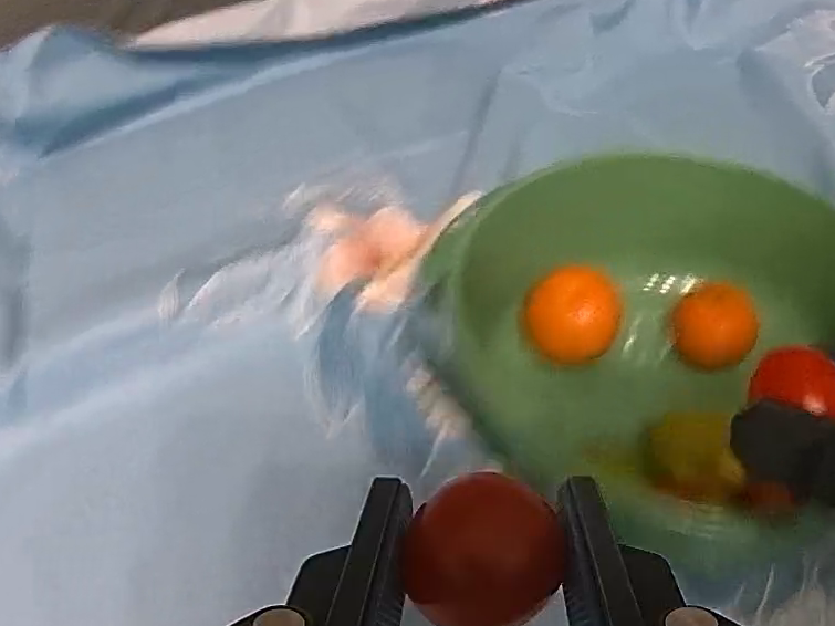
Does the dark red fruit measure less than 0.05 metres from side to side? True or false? true
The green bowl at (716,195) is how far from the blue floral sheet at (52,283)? about 0.37 metres
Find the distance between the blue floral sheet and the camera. about 0.34 metres
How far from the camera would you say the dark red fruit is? about 0.10 metres
